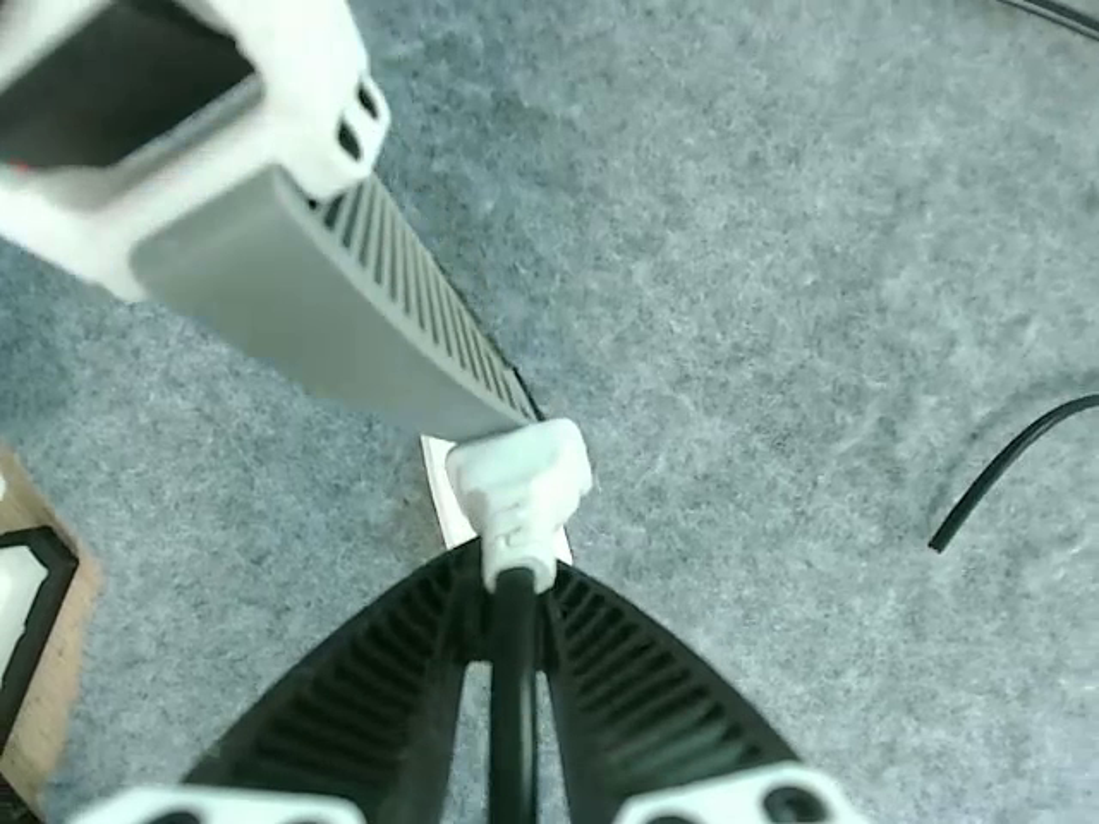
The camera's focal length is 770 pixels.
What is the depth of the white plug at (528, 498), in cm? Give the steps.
Real span ≈ 2.5 cm
Edges: (509, 433), (552, 580)
Span in the image = √((552 - 509)² + (580 - 433)²) = 153 px
Distance = focal length · real span / span in the image = 770 · 2.5 / 153 = 12.6 cm
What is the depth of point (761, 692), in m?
0.21
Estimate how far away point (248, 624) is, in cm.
20.4
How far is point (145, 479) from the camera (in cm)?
20.2
